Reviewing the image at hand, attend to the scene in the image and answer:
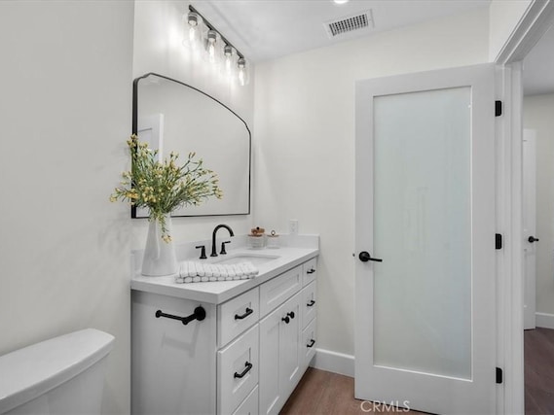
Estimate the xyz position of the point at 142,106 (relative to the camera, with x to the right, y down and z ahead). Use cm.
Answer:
(-68, -51, 147)

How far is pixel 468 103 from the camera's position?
5.69 feet

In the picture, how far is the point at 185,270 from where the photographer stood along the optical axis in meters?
1.24

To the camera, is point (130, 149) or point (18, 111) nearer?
point (18, 111)

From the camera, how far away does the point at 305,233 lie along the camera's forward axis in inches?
92.0

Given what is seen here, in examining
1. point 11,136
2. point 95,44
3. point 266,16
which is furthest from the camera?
point 266,16

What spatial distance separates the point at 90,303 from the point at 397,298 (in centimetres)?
168

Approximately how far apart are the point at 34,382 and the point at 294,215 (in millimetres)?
1854

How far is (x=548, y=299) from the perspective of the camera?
9.90 ft

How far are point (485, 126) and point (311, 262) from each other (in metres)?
1.37

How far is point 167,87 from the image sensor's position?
164cm

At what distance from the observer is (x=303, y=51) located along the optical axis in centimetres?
237

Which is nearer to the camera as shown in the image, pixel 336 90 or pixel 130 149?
pixel 130 149

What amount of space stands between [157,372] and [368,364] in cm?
131

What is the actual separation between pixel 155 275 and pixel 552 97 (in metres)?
4.02

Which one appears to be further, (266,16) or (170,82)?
(266,16)

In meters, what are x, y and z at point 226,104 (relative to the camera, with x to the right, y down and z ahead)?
(-0.38, -0.77, 2.19)

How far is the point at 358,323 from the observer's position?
190cm

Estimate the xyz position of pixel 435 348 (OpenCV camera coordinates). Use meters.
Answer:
(0.97, 0.86, 1.80)

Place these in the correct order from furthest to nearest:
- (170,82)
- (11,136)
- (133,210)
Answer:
(170,82) > (133,210) > (11,136)

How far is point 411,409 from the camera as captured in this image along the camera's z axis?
5.89ft

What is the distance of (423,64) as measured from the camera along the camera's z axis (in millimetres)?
2032

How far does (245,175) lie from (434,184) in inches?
53.8
